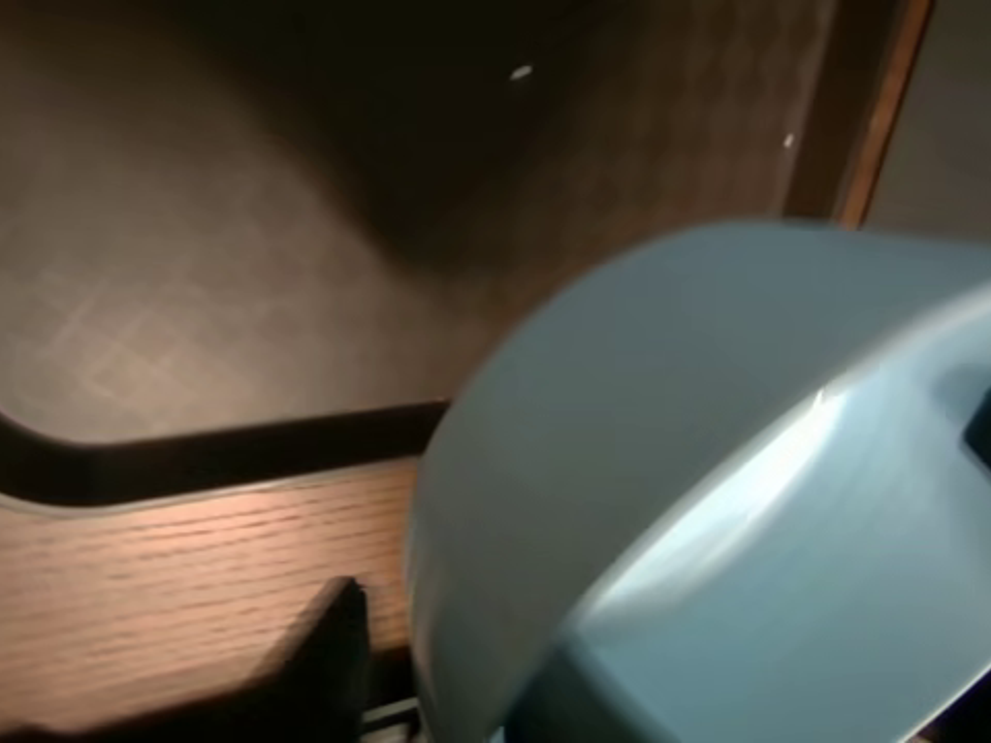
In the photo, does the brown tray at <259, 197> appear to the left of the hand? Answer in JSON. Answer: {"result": true}
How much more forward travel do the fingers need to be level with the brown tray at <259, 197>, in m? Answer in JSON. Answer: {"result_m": 0.108}
